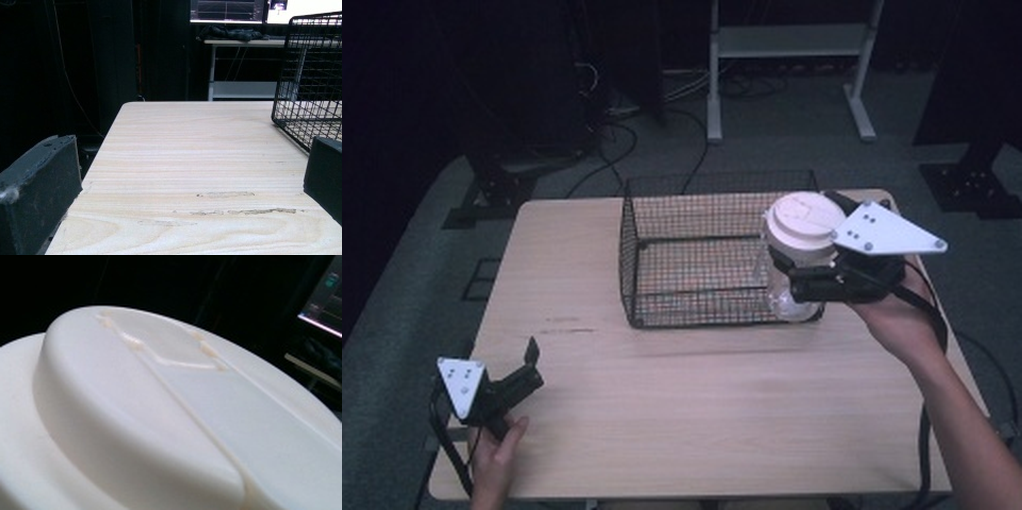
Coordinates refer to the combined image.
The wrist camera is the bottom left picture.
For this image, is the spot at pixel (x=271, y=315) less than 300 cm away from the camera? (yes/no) yes
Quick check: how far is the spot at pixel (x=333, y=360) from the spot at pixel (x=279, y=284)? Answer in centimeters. ~39.0 cm
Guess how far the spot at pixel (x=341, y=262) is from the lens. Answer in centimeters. ~170.1 cm
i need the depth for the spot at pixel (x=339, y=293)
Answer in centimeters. ~171.9 cm
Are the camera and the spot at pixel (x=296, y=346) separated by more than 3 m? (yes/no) no
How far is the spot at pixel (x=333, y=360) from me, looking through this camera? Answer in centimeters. ~143.4 cm
